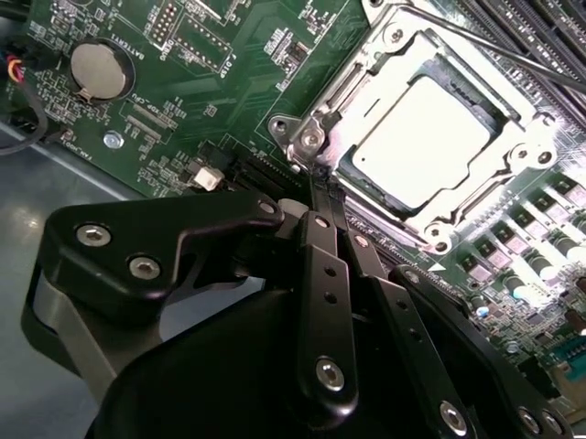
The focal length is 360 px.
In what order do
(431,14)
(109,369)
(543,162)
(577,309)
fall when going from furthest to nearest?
1. (577,309)
2. (543,162)
3. (431,14)
4. (109,369)

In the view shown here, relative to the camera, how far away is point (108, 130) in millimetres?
149

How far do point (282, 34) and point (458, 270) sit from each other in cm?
13.4

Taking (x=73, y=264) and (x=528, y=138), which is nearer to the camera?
(x=73, y=264)

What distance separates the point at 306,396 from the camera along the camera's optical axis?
0.06 m

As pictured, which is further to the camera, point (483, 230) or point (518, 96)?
point (483, 230)

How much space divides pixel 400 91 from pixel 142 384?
121 mm

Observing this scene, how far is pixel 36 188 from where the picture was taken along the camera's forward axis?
138 millimetres

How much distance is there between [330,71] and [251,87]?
30 mm

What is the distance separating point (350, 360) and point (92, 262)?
0.05 m

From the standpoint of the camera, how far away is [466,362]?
9.2cm

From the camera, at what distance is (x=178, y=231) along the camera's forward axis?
0.276 ft

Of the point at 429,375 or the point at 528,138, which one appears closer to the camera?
the point at 429,375

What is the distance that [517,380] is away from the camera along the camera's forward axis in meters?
0.09

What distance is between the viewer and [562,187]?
15.2 centimetres

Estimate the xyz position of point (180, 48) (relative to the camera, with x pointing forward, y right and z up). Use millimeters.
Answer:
(133, -41, 62)

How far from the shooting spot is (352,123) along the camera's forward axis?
0.14m

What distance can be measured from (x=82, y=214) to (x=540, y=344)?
0.767ft

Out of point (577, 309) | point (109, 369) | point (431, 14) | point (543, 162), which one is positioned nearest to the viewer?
point (109, 369)

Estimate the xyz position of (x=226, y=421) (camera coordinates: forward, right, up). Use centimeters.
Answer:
(5.6, -1.0, -3.2)

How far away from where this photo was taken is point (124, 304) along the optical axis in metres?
0.07

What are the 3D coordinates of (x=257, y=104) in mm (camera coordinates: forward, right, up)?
(142, -13, 44)

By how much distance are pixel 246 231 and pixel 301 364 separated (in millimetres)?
49
